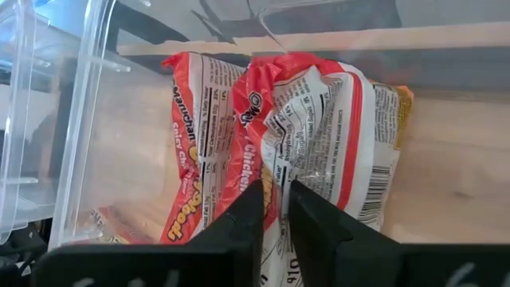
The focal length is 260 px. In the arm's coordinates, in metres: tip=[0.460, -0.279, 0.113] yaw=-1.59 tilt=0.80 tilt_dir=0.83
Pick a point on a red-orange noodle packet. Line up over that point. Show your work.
Red-orange noodle packet: at (319, 136)
Going straight down, the gripper lands at: (278, 188)
Gap right in the picture ≈ 0.017 m
Gap up in the picture ≈ 0.021 m
Picture right, in the arm's axes = (cos(yaw), sin(yaw)) = (cos(-1.59), sin(-1.59)) = (-0.019, -1.000)
Picture up, in the arm's axes = (-sin(yaw), cos(yaw)) = (1.000, -0.019)
Move = gap right × picture right + gap up × picture up = 0.017 × (-0.019, -1.000) + 0.021 × (1.000, -0.019) = (0.021, -0.017) m
Goal = tip + move = (0.460, -0.279) + (0.021, -0.017) = (0.481, -0.296) m
Length of the move = √(0.021² + (-0.017)²) = 0.027 m
Lined up already (within 0.02 m)? 0.027 ≥ 0.02, so no
